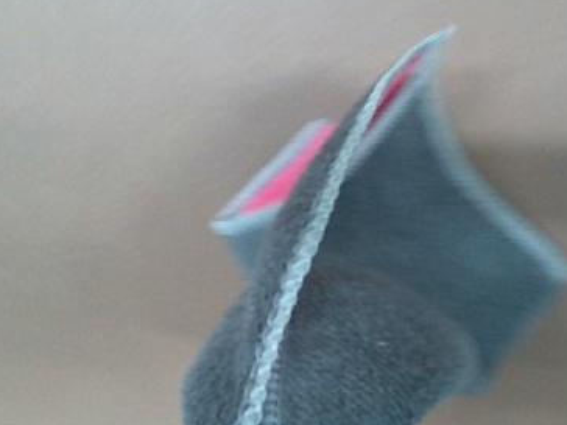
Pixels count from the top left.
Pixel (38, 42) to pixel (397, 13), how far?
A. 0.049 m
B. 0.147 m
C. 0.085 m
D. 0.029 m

B.

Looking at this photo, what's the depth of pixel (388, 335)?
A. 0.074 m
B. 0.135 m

B.

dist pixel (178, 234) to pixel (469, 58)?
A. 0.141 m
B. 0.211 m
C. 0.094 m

A.

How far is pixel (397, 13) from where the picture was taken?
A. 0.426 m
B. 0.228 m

B.

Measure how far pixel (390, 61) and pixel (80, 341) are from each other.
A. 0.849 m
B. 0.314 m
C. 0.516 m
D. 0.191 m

D.

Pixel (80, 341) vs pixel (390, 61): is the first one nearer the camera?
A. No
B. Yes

A.

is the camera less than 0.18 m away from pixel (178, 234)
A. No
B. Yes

A.

